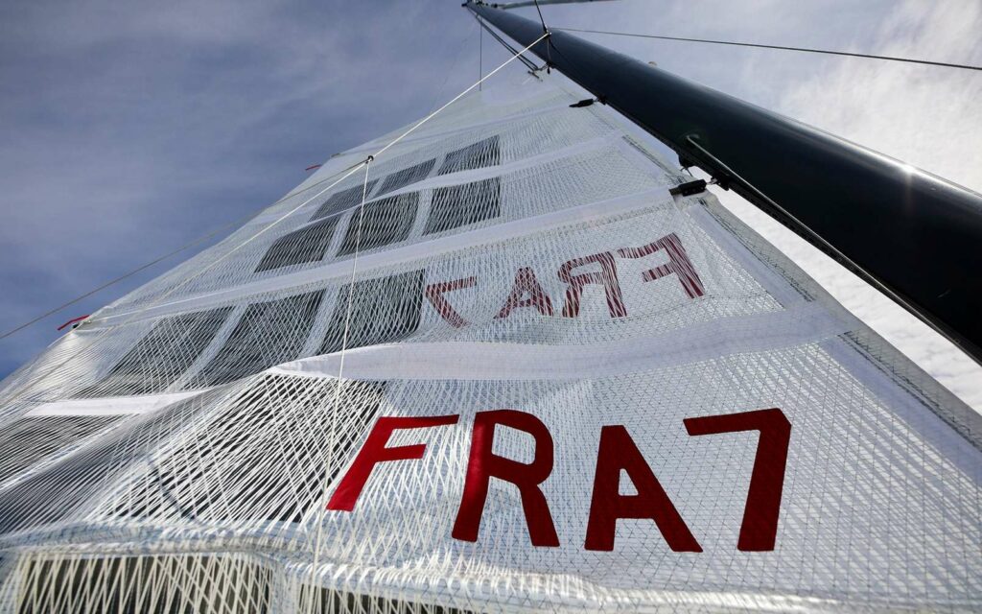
length of the letter a at (630, 504) (meters)	0.298
the numeral 7 at (762, 469)_width (meters)	0.205
width across the letter a at (630, 504) (meters)	0.178
